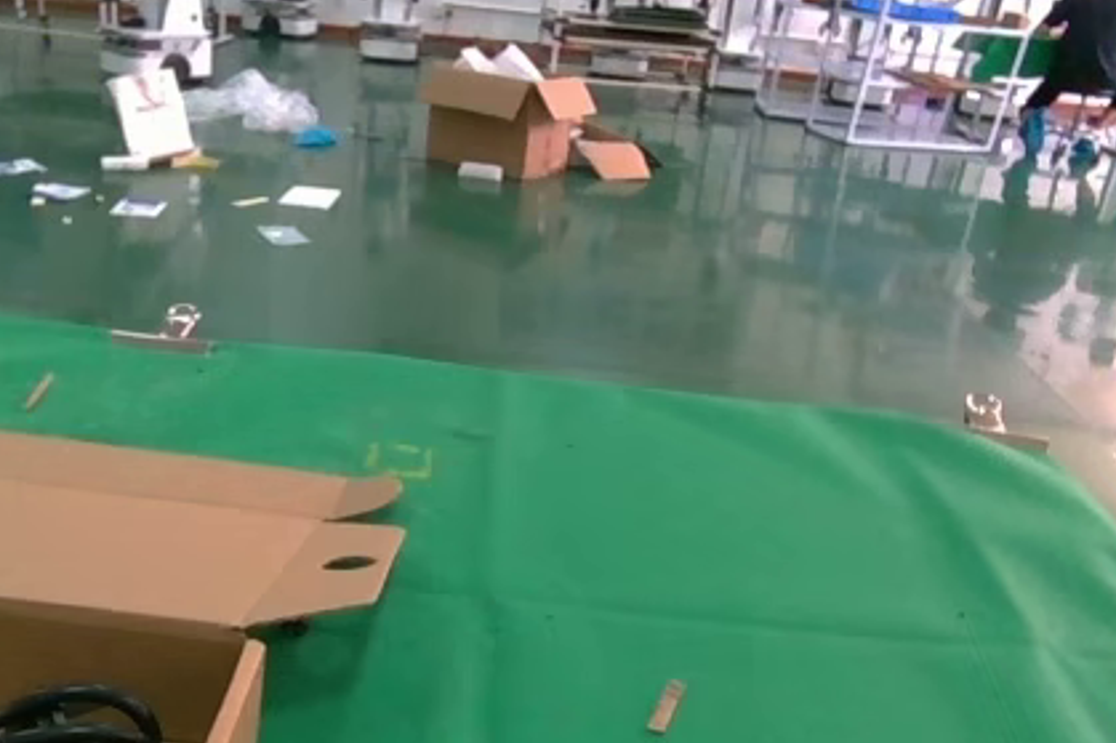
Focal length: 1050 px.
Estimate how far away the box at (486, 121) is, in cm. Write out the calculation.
True size ≈ 57.4 cm
Opposite edges: (430, 115), (570, 130)
Size in the image = sqrt((570 - 430)^2 + (130 - 115)^2) = 141 px
Distance = focal length * true size / size in the image = 1050 * 57.4 / 141 = 427.4 cm
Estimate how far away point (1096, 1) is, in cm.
486.5
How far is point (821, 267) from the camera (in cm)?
368.8
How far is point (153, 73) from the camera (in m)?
3.87
